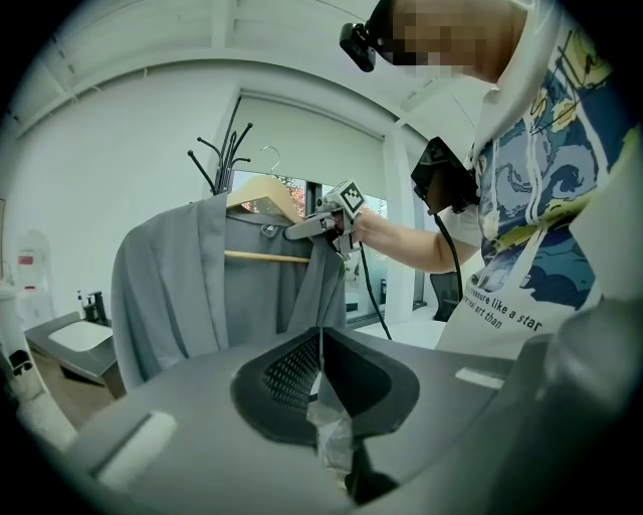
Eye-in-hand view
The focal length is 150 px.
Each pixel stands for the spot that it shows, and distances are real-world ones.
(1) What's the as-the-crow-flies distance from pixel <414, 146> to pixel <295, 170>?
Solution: About 1624 mm
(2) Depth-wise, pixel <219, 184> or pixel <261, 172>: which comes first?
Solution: Pixel <219, 184>
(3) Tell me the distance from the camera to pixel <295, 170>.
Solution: About 1058 mm
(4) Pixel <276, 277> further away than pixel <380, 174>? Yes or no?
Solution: No
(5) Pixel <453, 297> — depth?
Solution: About 1330 mm
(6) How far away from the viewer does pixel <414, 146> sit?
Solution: About 1505 mm
